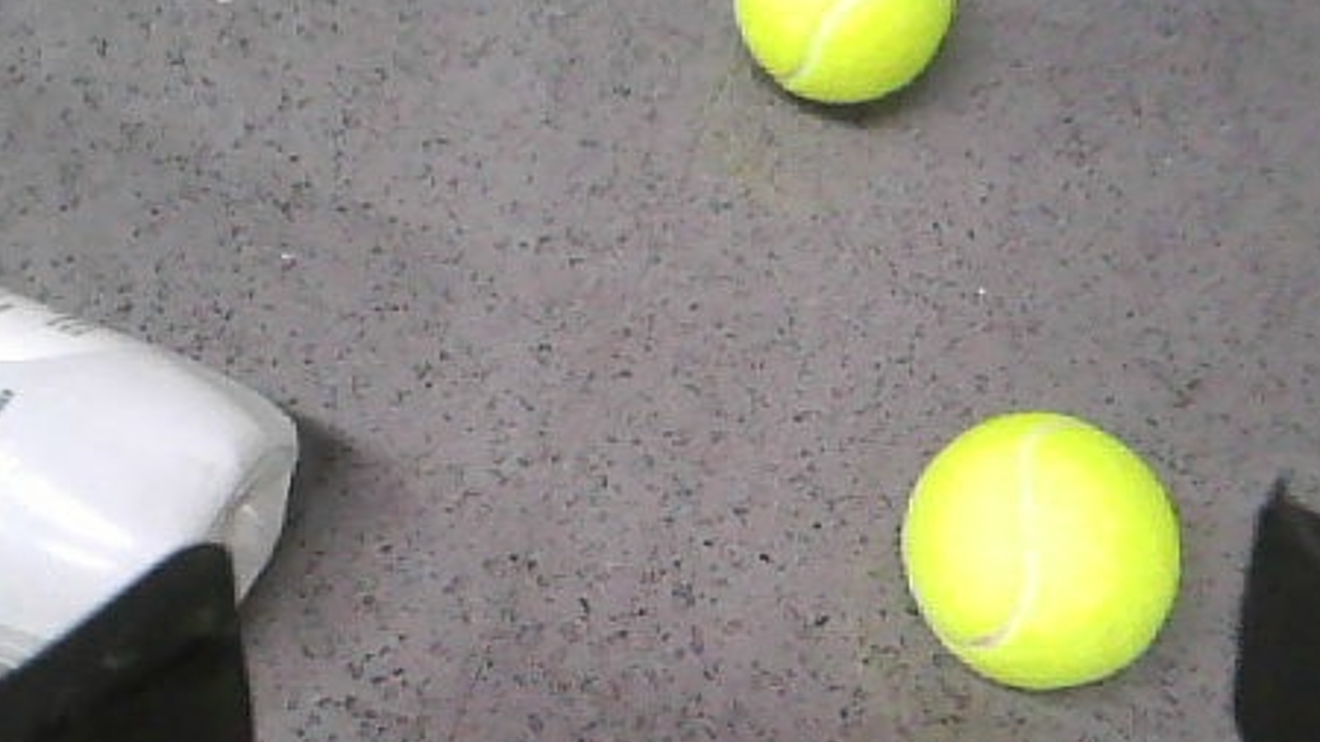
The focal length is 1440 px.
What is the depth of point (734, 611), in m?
0.377
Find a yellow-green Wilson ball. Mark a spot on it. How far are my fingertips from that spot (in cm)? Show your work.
Where the fingertips would meet: pixel (755, 632), depth ≈ 11.7 cm
Yellow-green Wilson ball: pixel (1036, 520), depth ≈ 33.7 cm
Forward = object depth − fingertip depth = 33.7 − 11.7 = 22.0 cm
Right of the fingertips ≈ 7.1 cm
Down from the fingertips ≈ 3.4 cm
Straight-line distance = √(forward² + right² + down²) = √(22.0² + 7.1² + 3.4²) = 23.4 cm
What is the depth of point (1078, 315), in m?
0.443
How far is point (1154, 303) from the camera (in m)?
0.449
